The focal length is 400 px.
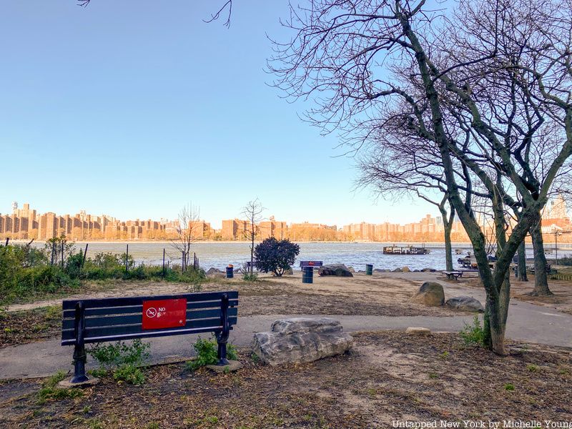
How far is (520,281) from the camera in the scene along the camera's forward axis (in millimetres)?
21484

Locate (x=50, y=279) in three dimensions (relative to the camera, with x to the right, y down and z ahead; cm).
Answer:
(-775, 215, 1305)

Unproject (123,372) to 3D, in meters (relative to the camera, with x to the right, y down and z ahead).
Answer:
(-1.80, 1.74, 4.39)

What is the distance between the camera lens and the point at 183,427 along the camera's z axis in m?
3.22

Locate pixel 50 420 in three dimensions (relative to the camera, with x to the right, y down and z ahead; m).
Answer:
(-2.00, 1.74, 3.36)

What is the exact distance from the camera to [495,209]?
606 centimetres

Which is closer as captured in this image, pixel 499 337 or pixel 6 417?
pixel 6 417

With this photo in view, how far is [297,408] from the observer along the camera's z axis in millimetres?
3615

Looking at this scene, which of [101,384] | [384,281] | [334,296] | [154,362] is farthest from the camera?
[384,281]

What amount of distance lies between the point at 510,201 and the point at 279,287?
1018cm

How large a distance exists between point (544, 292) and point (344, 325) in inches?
437

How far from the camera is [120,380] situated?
4.34 meters

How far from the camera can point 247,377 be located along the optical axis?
15.0 feet

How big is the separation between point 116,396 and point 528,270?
3064 cm

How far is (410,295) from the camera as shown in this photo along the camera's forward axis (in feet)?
47.6

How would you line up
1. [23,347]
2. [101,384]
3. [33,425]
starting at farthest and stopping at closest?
[23,347]
[101,384]
[33,425]

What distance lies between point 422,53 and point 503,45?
240 cm

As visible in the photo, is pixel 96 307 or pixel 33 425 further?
pixel 96 307

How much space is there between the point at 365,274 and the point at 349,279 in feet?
15.7

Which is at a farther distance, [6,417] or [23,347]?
[23,347]

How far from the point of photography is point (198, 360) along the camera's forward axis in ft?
16.1

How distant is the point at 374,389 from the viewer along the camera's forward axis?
4203mm

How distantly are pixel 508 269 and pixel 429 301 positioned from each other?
6099 millimetres
